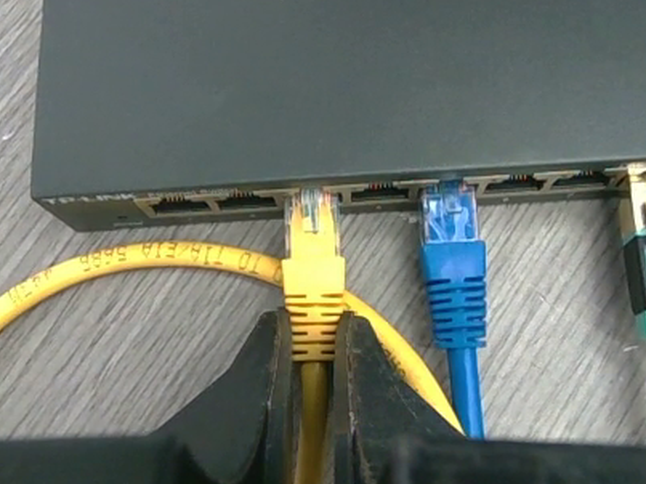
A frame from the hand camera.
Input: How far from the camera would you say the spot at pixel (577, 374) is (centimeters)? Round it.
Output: 15
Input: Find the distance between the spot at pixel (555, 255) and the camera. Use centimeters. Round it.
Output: 16
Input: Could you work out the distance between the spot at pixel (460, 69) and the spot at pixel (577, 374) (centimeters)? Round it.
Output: 7
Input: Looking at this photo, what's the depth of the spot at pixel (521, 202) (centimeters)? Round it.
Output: 16
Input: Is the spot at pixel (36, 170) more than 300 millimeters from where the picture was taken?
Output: no
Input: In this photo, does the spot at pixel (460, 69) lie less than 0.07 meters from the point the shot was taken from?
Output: no
